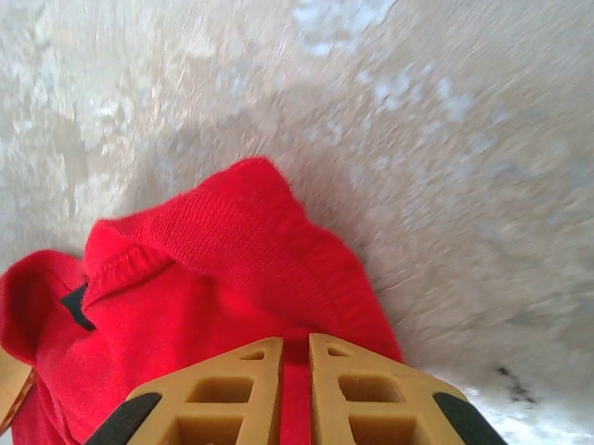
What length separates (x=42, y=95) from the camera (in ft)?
0.534

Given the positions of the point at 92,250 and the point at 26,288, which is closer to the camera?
the point at 92,250

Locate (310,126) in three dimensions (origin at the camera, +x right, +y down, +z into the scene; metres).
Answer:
(0.004, -0.025, 0.097)

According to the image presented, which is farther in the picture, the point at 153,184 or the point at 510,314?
the point at 153,184

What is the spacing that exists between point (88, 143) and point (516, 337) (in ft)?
0.535

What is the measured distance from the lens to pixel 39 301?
0.568ft

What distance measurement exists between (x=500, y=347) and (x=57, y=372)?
0.154 m

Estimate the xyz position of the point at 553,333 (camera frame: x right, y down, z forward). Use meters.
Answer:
(0.055, 0.024, 0.077)

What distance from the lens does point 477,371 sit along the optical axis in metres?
0.086

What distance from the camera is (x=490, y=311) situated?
0.083 meters

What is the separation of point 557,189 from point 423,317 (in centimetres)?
4.1

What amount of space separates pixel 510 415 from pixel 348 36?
98 millimetres

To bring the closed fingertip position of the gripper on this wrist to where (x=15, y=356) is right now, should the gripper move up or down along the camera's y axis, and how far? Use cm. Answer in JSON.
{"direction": "down", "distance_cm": 3.1}

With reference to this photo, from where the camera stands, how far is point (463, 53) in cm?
7.6

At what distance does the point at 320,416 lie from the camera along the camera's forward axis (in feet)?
0.192

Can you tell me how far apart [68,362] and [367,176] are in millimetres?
130

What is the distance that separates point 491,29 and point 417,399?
0.072m

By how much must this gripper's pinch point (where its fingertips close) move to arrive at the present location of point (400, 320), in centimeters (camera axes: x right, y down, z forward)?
(2.7, -0.8, 0.0)

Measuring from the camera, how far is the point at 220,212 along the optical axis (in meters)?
0.088

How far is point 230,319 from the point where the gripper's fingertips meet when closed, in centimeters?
2.2

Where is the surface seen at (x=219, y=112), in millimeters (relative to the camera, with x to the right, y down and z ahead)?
(-23, -33, 113)

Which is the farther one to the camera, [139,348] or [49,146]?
[49,146]

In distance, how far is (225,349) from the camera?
10.3 cm

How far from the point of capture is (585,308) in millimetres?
73

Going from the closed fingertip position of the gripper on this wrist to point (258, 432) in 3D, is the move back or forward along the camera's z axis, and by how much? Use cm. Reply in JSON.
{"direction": "back", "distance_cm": 4.0}

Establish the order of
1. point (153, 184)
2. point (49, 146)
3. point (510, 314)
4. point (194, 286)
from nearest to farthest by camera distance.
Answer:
point (510, 314), point (194, 286), point (153, 184), point (49, 146)

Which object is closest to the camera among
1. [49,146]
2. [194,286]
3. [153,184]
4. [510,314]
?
[510,314]
